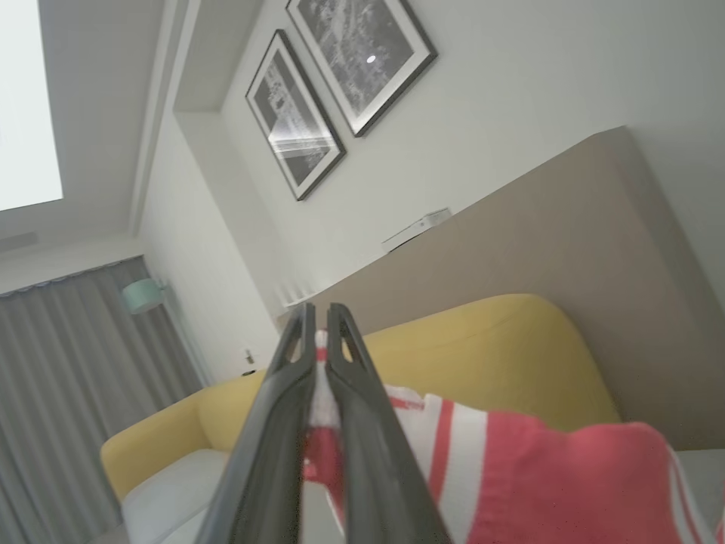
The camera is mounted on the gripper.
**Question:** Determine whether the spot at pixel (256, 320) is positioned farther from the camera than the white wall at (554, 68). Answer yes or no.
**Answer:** yes

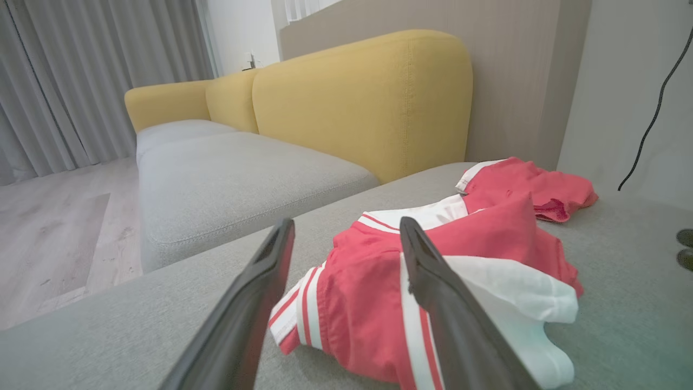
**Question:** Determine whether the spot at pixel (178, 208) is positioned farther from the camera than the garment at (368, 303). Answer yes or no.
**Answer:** yes

